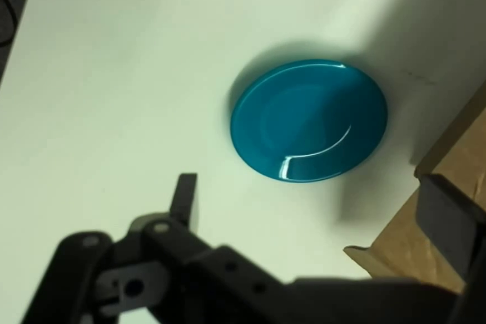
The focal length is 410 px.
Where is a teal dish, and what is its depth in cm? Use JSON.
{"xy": [310, 111], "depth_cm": 26.7}
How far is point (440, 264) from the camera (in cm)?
19.8
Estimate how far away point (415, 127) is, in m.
0.28
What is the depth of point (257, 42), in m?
0.25
